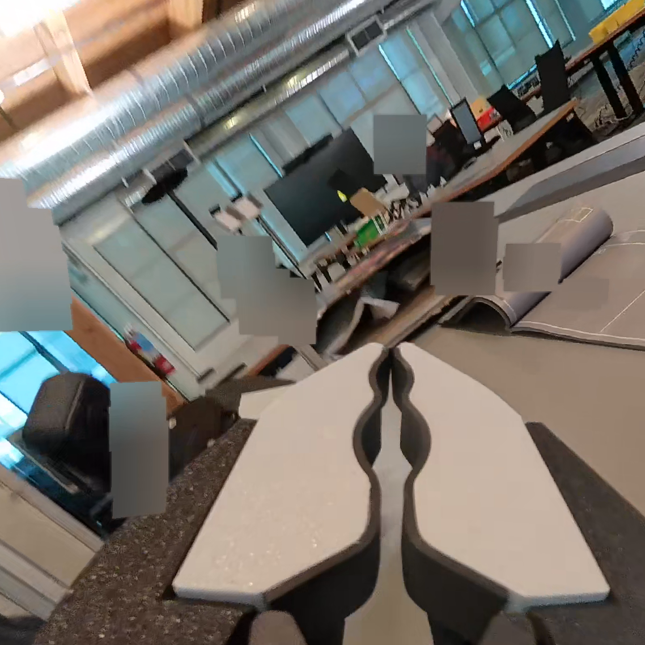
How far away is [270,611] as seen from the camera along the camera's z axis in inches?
2.31

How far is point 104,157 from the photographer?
5.283m

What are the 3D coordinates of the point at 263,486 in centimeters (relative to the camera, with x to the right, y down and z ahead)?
(-1.0, 2.9, 7.9)

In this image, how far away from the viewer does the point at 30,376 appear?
208.78 inches

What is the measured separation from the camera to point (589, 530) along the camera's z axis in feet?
0.208

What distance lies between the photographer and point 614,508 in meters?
0.067

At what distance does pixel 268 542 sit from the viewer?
0.068 m

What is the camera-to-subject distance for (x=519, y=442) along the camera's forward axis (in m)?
0.083

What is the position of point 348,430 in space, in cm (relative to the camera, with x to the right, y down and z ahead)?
(0.6, 2.3, 9.1)

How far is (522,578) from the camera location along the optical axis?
5.7cm

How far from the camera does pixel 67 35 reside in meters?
3.987
